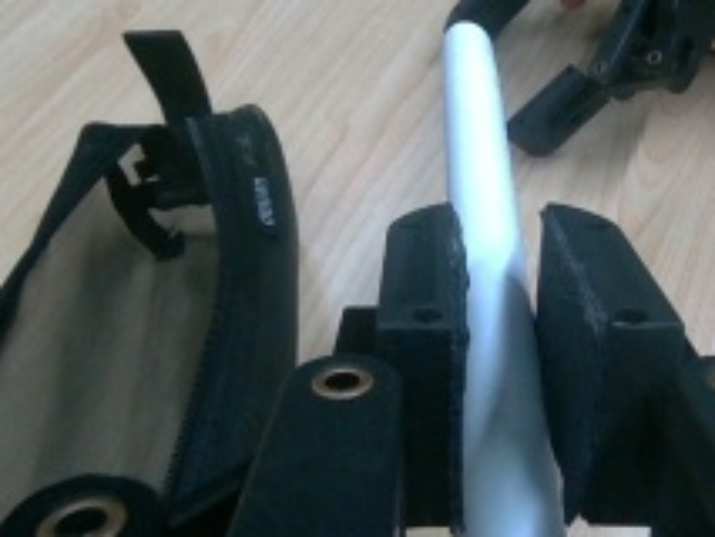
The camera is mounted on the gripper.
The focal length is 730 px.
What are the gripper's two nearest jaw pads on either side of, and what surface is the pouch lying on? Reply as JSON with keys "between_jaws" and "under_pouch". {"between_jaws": "a pale silvery rod", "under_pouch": "a light wood-look surface"}
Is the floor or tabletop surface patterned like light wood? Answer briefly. Yes, it has light wood grain.
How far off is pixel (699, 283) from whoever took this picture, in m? 0.254 m
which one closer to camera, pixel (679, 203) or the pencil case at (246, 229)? the pencil case at (246, 229)
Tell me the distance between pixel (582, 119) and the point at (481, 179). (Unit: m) 0.149 m
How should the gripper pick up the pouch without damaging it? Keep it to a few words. Gently, by its solid black edge, not the mesh.
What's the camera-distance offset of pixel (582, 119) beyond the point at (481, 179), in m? 0.129 m
